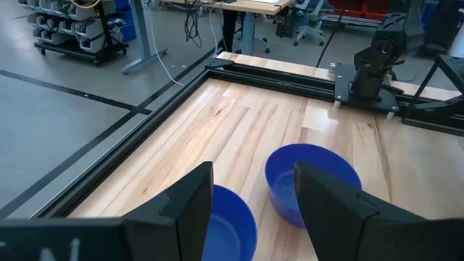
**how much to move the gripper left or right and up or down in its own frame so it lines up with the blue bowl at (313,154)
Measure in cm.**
10.5 cm to the right, 9.1 cm down.

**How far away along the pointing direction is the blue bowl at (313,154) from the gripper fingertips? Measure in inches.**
8.4 in.

